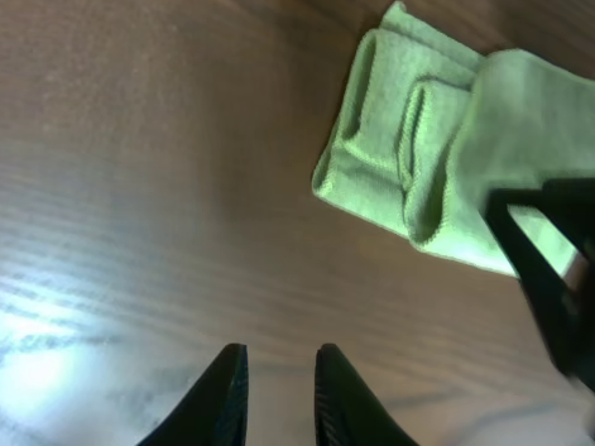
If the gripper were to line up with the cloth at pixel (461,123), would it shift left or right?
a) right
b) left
a
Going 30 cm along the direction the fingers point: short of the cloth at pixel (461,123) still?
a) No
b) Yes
a
